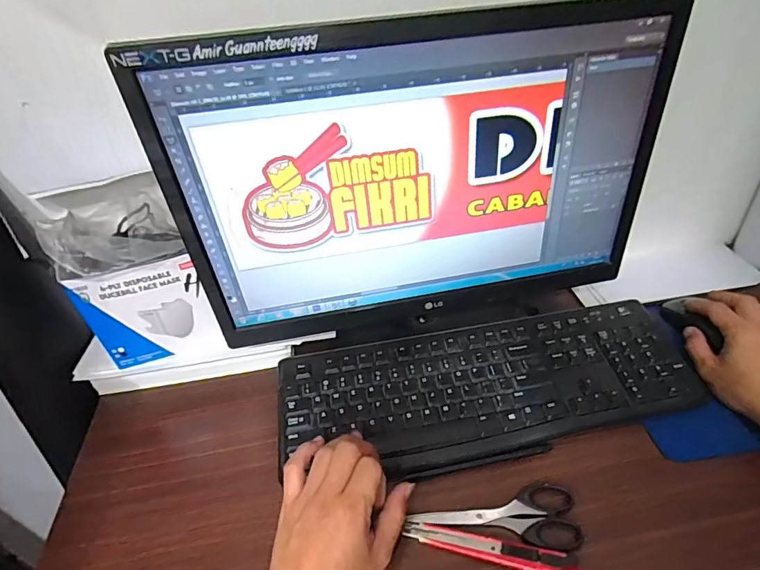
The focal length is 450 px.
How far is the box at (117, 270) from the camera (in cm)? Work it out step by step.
Edges: (86, 184), (162, 358)
Physical span ≈ 19.9 cm
Span in the image = √((162 - 86)² + (358 - 184)²) = 190 px
Distance from the camera = focal length · physical span / span in the image = 450 · 19.9 / 190 = 47.1 cm
